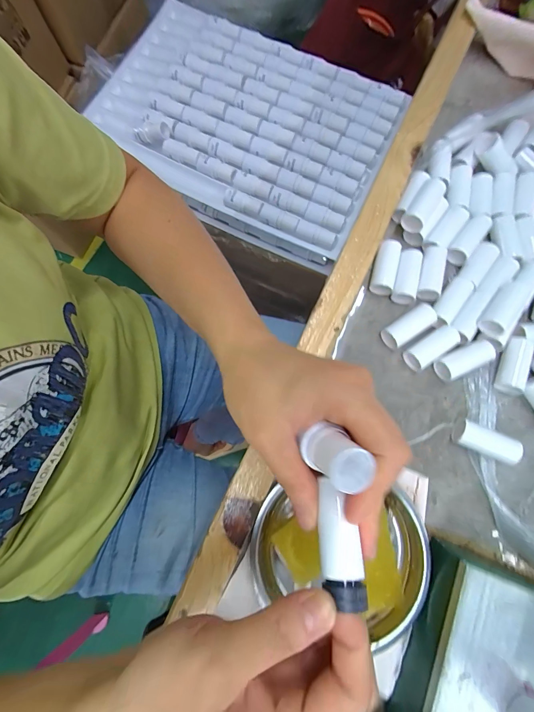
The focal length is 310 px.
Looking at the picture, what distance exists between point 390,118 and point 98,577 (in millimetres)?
708

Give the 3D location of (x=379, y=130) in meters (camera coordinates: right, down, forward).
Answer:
(0.170, -0.342, 0.477)

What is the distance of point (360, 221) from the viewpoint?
0.965 feet

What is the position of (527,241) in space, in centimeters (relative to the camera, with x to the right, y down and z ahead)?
(24.4, -10.7, 29.5)

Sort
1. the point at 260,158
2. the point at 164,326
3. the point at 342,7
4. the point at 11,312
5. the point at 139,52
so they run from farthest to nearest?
1. the point at 342,7
2. the point at 139,52
3. the point at 260,158
4. the point at 164,326
5. the point at 11,312

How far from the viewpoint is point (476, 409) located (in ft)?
0.914

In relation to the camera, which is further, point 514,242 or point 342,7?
point 342,7

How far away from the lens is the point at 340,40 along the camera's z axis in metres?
0.660

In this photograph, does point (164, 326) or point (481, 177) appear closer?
point (481, 177)

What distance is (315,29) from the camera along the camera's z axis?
0.671 m

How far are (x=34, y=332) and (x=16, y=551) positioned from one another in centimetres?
19.9

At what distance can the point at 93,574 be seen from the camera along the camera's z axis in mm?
327

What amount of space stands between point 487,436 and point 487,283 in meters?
0.135

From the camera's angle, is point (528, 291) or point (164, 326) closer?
point (528, 291)

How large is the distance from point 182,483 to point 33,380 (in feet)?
0.768

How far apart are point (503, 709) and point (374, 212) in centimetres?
36.6

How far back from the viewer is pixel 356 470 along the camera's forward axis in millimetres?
141

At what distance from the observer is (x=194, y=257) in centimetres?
24.6

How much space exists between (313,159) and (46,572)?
0.593m

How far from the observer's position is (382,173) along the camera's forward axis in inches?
12.04

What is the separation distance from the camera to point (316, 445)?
16.4 centimetres

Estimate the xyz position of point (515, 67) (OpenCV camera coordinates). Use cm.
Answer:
(28.1, -32.6, 35.6)

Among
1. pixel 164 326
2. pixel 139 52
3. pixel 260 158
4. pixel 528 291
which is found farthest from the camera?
pixel 139 52
